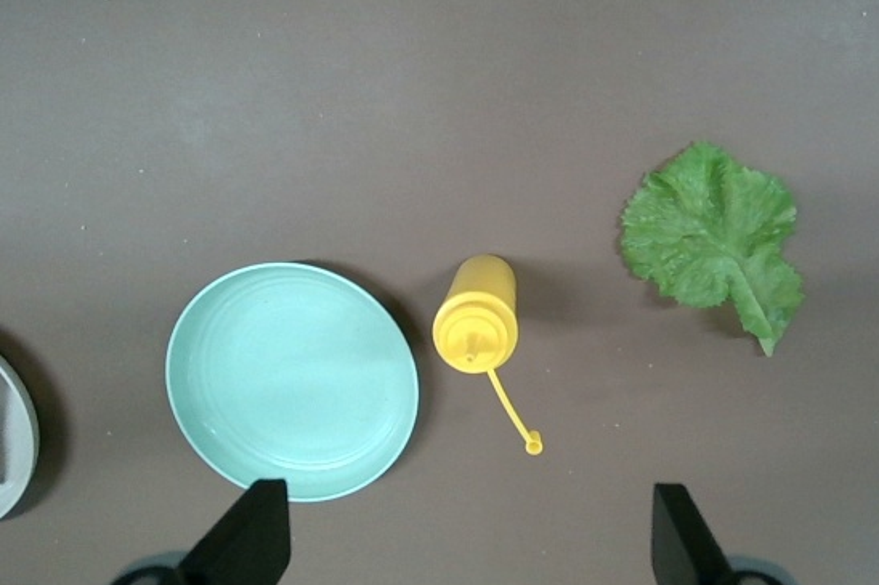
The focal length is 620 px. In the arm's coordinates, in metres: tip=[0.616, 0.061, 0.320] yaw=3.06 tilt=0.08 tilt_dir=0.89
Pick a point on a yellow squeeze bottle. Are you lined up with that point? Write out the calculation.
Yellow squeeze bottle: pixel (475, 321)
Spot straight below the gripper: (509, 319)
Gap right in the picture ≈ -0.017 m
Gap up in the picture ≈ 0.003 m
Picture right, in the arm's axes = (cos(yaw), sin(yaw)) = (cos(3.06), sin(3.06)) = (-0.997, 0.082)
Picture up, in the arm's axes = (-sin(yaw), cos(yaw)) = (-0.082, -0.997)
Move = gap right × picture right + gap up × picture up = -0.017 × (-0.997, 0.082) + 0.003 × (-0.082, -0.997) = (0.017, -0.004) m
Goal = tip + move = (0.616, 0.061) + (0.017, -0.004) = (0.633, 0.057) m
Distance to move = √(0.017² + (-0.004)²) = 0.017 m
Lined up (within 0.02 m)? 0.017 < 0.02, so yes
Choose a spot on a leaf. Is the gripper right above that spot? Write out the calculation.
Leaf: pixel (708, 221)
Spot straight below the gripper: (509, 319)
Gap right in the picture ≈ 0.142 m
Gap up in the picture ≈ 0.041 m
Picture right, in the arm's axes = (cos(yaw), sin(yaw)) = (cos(3.06), sin(3.06)) = (-0.997, 0.082)
Picture up, in the arm's axes = (-sin(yaw), cos(yaw)) = (-0.082, -0.997)
Move = gap right × picture right + gap up × picture up = 0.142 × (-0.997, 0.082) + 0.041 × (-0.082, -0.997) = (-0.145, -0.029) m
Goal = tip + move = (0.616, 0.061) + (-0.145, -0.029) = (0.471, 0.032) m
Distance to move = √((-0.145)² + (-0.029)²) = 0.148 m
Lined up (within 0.02 m)? 0.148 ≥ 0.02, so no
